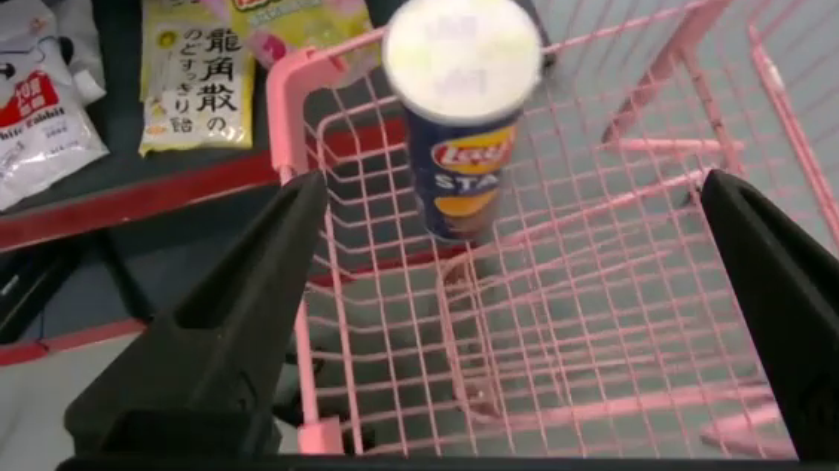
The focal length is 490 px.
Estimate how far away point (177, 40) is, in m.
0.553
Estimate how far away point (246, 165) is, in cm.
54.2
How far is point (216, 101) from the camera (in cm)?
53.2
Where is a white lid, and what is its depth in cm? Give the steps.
Pixel: (461, 39)
Opposite edges: (383, 55), (540, 55)
Size in the image = 540 − 383 = 157 px
Physical size ≈ 6.5 cm
Distance from the camera = focal length × physical size ÷ size in the image = 490 × 6.5 ÷ 157 = 20.3 cm
